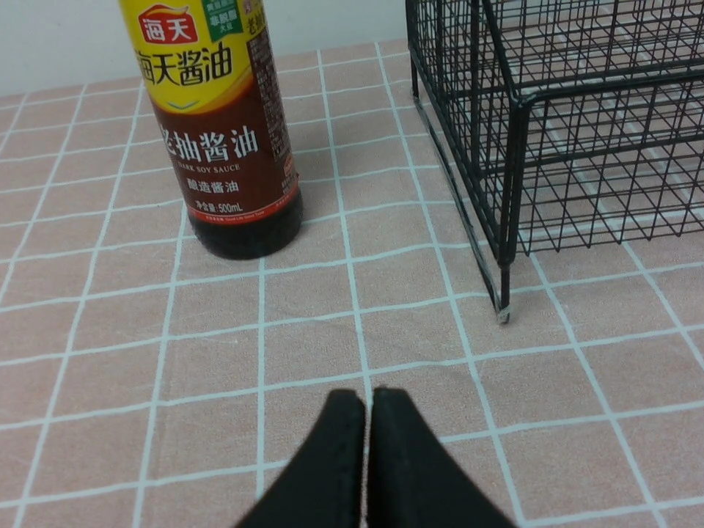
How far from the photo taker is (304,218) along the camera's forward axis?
407mm

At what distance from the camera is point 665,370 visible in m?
0.306

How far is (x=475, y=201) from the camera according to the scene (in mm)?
360

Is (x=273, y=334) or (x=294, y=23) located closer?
(x=273, y=334)

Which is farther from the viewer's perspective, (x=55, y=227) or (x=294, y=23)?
(x=294, y=23)

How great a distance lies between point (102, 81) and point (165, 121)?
277mm

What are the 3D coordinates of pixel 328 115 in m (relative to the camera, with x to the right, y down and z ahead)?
(-0.018, -0.110, 0.494)

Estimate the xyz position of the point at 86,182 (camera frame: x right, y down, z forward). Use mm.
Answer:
(-181, -55, 455)

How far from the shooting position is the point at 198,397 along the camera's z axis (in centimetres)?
31.6

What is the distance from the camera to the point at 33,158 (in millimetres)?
484

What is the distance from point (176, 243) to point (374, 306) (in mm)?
134

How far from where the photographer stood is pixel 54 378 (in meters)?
0.330

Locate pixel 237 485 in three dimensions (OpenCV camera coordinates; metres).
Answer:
(-0.049, 0.094, 0.281)

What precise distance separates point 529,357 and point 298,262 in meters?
0.139

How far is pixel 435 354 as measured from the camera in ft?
1.059

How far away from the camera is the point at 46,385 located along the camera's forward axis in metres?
0.327

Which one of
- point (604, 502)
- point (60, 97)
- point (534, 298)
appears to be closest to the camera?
point (604, 502)

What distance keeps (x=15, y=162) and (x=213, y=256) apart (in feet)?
0.652

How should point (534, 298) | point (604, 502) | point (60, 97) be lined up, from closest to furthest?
point (604, 502) < point (534, 298) < point (60, 97)

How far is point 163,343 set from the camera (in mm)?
342

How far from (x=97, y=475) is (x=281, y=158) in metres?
0.179

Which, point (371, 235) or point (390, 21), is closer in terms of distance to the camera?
point (371, 235)

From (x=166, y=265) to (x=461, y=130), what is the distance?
0.187 meters
